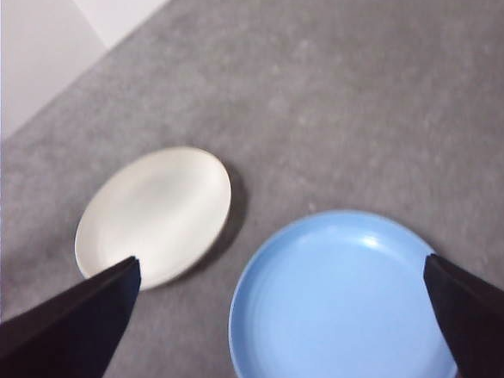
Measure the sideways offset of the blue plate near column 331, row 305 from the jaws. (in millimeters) right 45 millimetres
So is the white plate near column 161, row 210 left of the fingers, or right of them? left
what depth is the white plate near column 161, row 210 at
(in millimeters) 497 millimetres
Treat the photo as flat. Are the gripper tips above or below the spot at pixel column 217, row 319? above
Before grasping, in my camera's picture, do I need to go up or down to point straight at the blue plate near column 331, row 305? down
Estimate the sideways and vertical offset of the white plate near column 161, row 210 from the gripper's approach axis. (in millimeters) left 155 millimetres, then down 151 millimetres
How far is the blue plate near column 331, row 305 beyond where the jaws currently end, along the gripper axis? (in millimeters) 187 millimetres
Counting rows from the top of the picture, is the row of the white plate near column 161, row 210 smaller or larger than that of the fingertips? smaller
